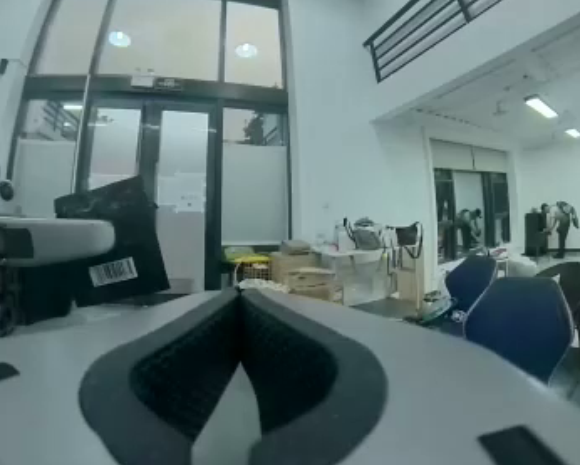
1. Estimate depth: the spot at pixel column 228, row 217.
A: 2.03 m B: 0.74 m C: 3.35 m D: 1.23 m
C
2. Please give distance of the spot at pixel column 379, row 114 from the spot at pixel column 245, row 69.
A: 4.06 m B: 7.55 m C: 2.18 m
C
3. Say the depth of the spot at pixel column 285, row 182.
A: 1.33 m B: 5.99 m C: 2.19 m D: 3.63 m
D
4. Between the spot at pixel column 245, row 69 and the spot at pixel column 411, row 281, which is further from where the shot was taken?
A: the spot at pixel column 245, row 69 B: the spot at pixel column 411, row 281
B
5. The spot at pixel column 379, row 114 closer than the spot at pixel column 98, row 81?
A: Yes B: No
B
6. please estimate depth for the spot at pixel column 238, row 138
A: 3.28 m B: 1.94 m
A
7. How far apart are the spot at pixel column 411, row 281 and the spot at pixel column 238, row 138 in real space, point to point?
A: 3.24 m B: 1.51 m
A
